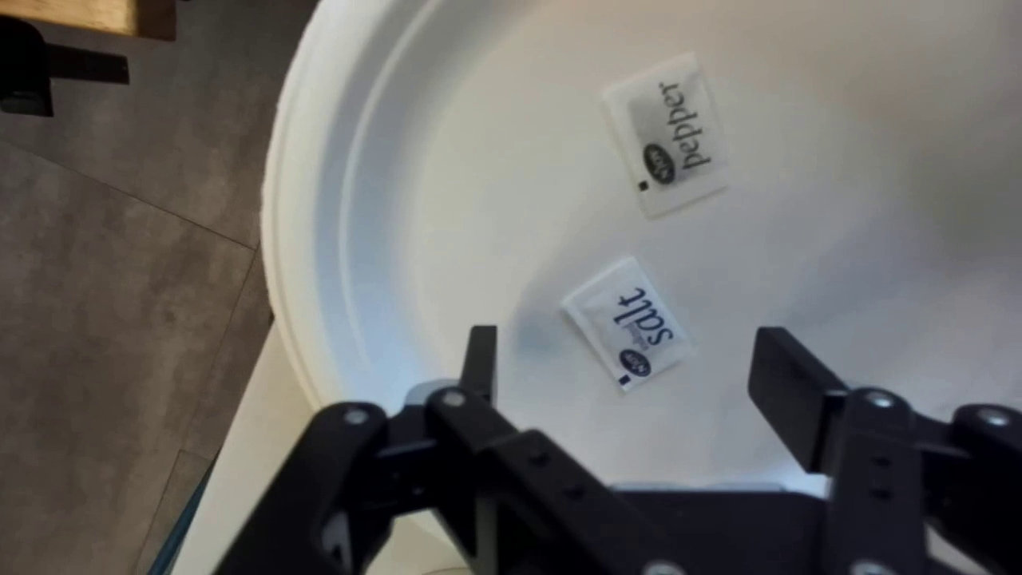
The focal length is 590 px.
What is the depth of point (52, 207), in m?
0.999
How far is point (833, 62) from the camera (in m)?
0.158
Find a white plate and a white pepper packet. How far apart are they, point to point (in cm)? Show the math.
White plate: pixel (452, 206), depth ≈ 16.6 cm
White pepper packet: pixel (658, 106), depth ≈ 16.0 cm
Offset in the image plane ≈ 6.3 cm
Depth offset = 16.6 − 16.0 = 0.6 cm
Straight-line distance = √(offset in the image plane² + depth offset²) = √(6.3² + 0.6²) = 6.3 cm
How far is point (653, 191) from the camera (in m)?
0.167
